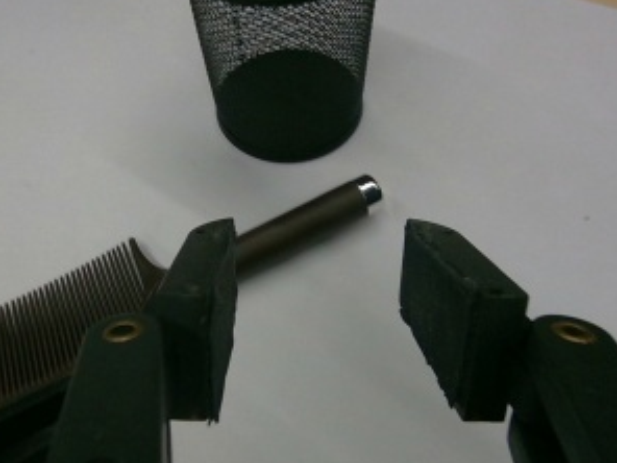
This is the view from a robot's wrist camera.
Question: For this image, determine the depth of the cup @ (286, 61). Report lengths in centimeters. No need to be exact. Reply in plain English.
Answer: Depth: 18 cm.

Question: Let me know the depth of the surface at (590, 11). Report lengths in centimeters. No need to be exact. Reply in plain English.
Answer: Depth: 29 cm.

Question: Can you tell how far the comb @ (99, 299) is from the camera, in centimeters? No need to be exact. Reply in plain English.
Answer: The camera is 20 cm from the comb @ (99, 299).

